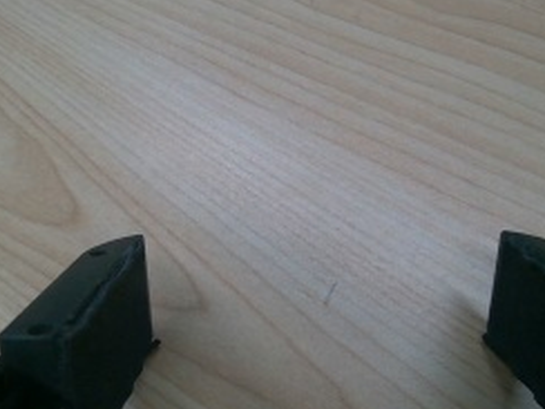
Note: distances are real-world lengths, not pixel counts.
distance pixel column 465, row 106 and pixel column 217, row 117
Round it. They're about 7 centimeters apart.
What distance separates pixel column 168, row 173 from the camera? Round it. Pixel column 168, row 173 sits about 13 centimeters away.
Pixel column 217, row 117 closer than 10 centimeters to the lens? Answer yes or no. no
